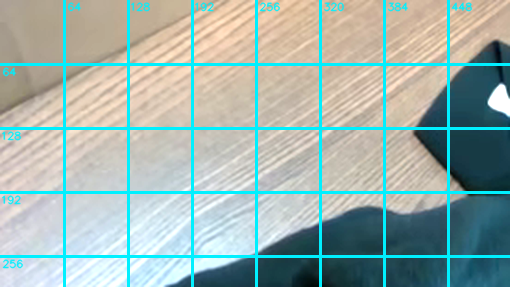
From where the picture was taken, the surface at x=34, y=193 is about 462 mm away.
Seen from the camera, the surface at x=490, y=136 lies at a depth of 506 mm.
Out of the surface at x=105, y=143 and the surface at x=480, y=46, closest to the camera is the surface at x=105, y=143.
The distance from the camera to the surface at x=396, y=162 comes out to 496 mm.
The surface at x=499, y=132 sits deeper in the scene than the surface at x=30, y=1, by 95 mm.
